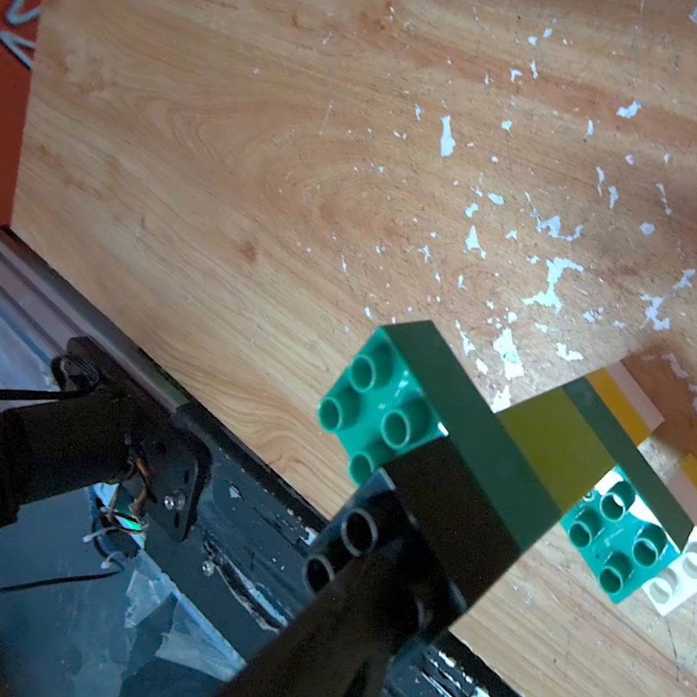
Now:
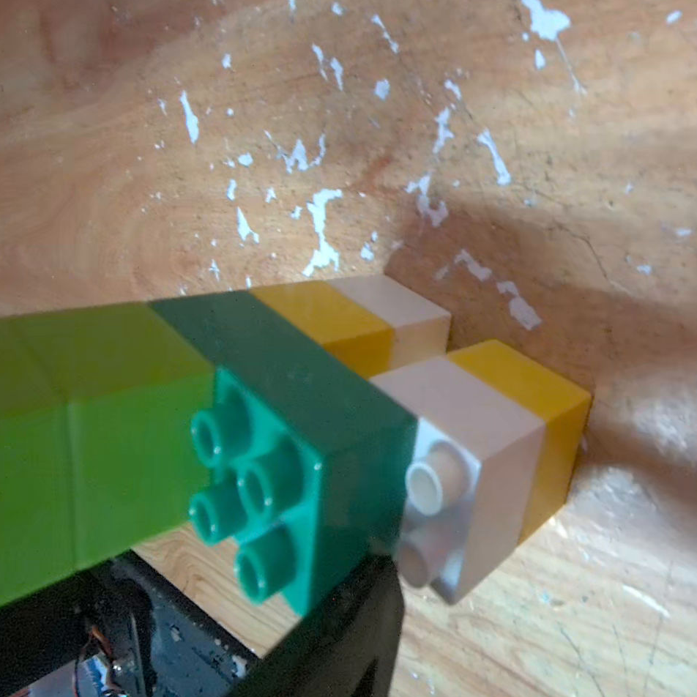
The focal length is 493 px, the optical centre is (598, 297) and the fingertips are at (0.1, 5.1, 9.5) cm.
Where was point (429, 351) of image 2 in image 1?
[652, 425]
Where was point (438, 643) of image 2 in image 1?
[547, 573]
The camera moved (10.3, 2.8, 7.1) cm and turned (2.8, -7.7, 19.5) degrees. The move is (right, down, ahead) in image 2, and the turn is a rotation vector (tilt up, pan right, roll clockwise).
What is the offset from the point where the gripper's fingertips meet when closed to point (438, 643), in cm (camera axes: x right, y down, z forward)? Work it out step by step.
Same point in image 1: (547, 573)
Lens distortion: small
Without the rotation = (547, 573) rotated by (-2.8, 7.7, -19.5) degrees = (714, 597)
Shift in x = 714 - 438 = 276 px
Pixels from centre = 714 - 598 = 116 px
Depth = (focal length * move right - pixels from centre * move ahead) / shift = (493 * 10.3 - 116 * 7.1) / 276 = (5077.9 - 823.6) / 276 = 4254.3 / 276 = 15.4 cm
Right of the camera ~ -5.0 cm
Down from the camera ~ 10.1 cm
From the fingertips = (right, down, depth) - fingertips = (-5.0, 10.1, 15.4) - (0.1, 5.1, 9.5) = (-5.1, 5.0, 5.9) cm
Is that point where the fingertips would close? no
